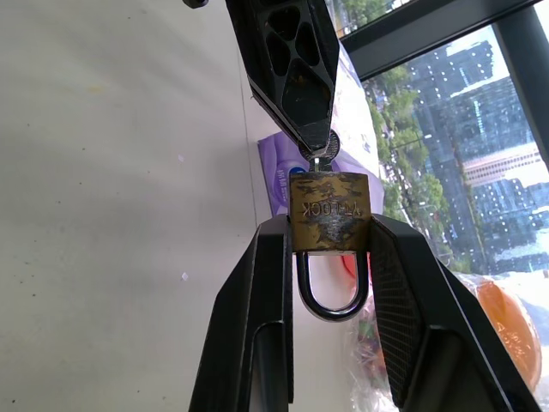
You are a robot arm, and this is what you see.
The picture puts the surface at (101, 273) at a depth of 0.166 meters.
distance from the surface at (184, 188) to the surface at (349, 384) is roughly 0.278 meters
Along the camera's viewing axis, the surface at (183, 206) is 0.232 meters out.
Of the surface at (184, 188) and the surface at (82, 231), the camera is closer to the surface at (82, 231).
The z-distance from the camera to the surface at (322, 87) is 0.107 meters.
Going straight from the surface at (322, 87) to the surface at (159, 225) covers 0.141 meters.
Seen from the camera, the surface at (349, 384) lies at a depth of 0.360 meters.
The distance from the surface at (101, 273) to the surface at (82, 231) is 0.023 meters.
